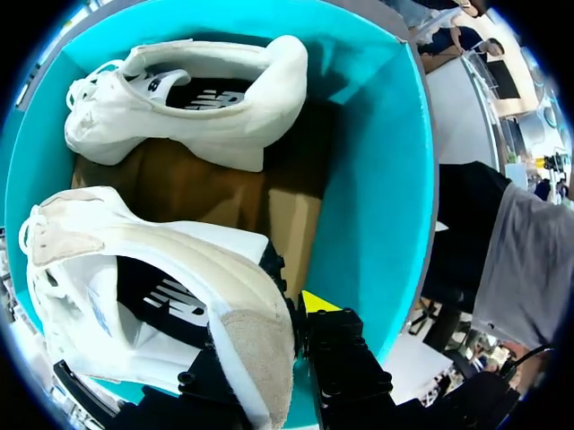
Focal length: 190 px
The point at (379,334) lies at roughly 0.08 m from the camera.
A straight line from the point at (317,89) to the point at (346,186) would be 0.11 m long.
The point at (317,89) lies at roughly 0.17 m from the camera.
